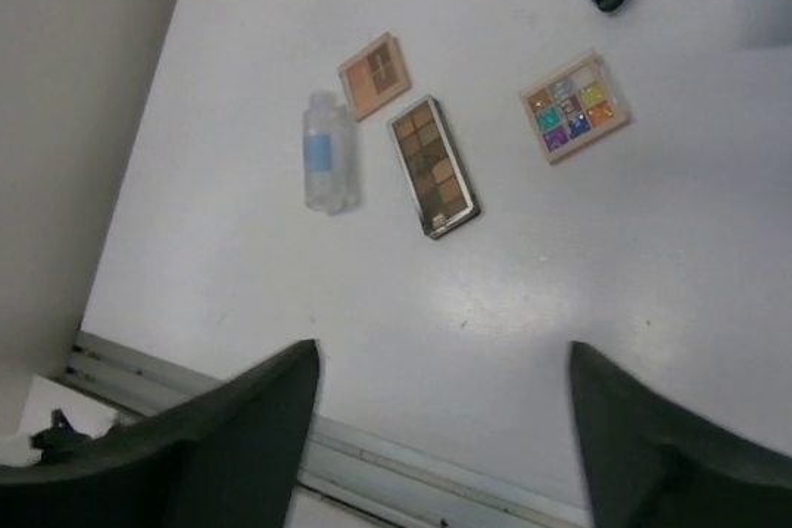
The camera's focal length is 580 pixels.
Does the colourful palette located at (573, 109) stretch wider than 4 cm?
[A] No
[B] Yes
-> [B] Yes
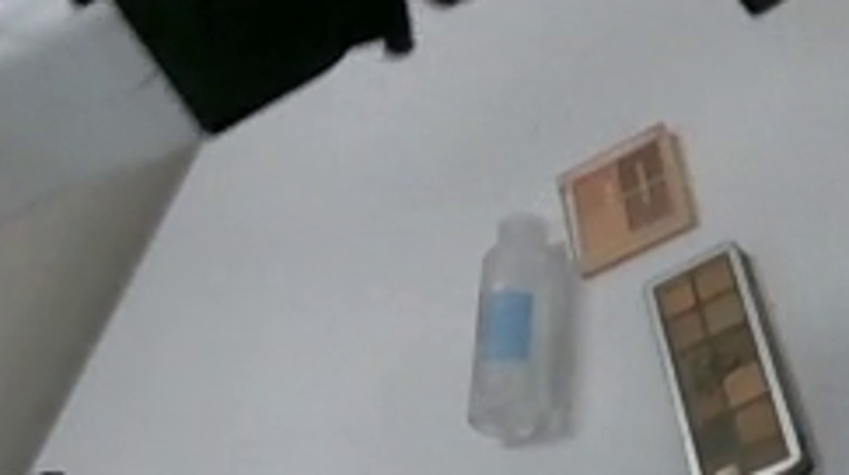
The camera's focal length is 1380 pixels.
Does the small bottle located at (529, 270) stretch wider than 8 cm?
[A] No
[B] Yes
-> [A] No
